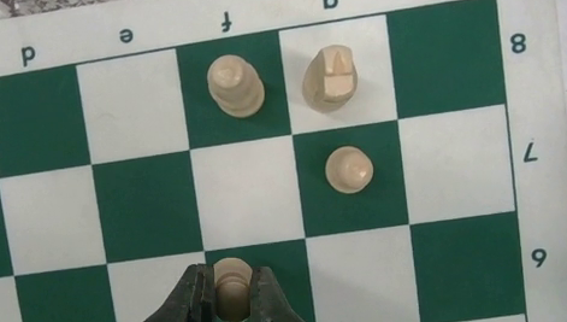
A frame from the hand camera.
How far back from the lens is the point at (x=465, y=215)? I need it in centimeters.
18.6
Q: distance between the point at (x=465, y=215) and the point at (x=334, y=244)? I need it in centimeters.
4.7
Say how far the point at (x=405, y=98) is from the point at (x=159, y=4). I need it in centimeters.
9.3
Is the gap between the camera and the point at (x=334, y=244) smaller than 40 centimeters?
Yes
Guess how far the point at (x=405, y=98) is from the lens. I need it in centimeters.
18.7
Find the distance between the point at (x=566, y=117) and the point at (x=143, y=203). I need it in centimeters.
15.1
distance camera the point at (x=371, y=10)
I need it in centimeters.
18.8
